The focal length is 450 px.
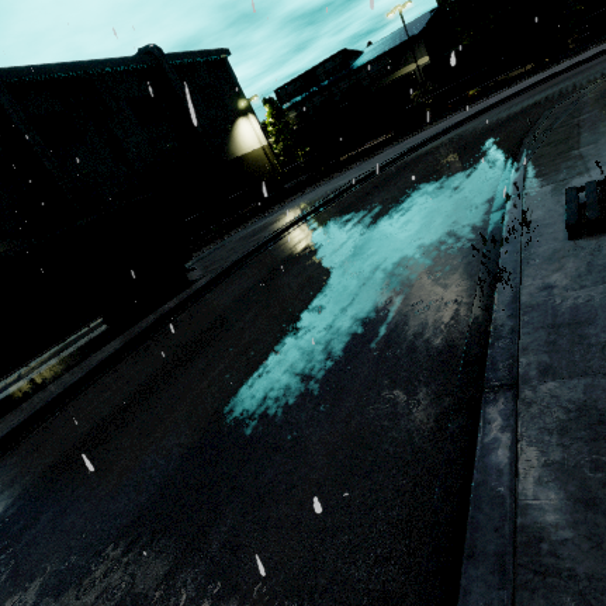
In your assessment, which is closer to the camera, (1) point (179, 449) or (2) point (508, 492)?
(2) point (508, 492)

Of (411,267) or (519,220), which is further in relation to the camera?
(411,267)

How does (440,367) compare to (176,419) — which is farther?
(176,419)

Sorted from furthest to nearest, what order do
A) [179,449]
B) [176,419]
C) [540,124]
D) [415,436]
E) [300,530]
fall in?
[540,124] → [176,419] → [179,449] → [415,436] → [300,530]

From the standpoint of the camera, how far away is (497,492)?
3.05m

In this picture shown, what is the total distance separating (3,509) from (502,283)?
346 inches

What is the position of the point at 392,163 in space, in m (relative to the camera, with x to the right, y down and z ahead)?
(5.42, -8.07, 27.05)

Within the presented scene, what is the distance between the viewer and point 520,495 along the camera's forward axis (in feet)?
9.70

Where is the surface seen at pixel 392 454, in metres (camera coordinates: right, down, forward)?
(0.93, 1.57, 4.41)

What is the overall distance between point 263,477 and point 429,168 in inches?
702

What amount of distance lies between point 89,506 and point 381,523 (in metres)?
4.78

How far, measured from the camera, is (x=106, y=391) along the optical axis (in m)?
11.6

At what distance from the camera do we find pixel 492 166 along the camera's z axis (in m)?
14.5

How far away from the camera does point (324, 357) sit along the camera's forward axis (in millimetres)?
7345

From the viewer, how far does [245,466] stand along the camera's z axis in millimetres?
5549

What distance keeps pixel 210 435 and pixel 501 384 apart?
4395 millimetres

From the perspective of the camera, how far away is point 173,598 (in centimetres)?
410

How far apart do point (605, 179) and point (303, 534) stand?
7.35 m

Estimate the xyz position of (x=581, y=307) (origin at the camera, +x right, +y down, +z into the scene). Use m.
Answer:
(3.09, 0.05, 4.69)

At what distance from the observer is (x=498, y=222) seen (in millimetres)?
9114

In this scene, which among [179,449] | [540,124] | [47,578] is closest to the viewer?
[47,578]

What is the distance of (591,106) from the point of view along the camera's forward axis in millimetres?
14523

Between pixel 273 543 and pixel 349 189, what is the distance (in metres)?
22.8
